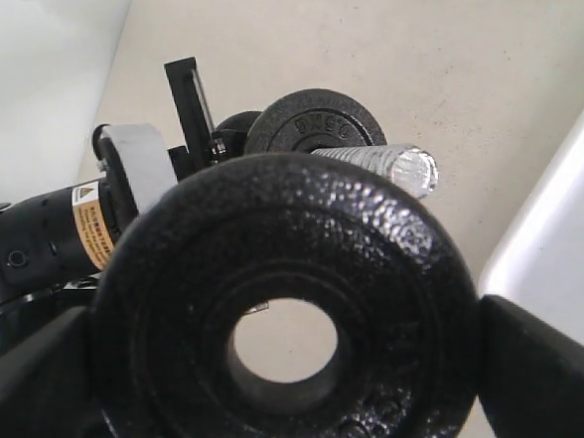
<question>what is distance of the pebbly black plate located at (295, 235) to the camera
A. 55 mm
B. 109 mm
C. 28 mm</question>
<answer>B.</answer>
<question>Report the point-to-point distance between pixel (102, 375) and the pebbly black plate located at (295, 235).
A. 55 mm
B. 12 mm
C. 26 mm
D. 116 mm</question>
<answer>A.</answer>
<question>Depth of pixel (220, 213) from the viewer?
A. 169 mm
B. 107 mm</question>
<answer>B.</answer>
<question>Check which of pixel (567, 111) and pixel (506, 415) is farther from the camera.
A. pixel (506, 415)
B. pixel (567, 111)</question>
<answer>B.</answer>
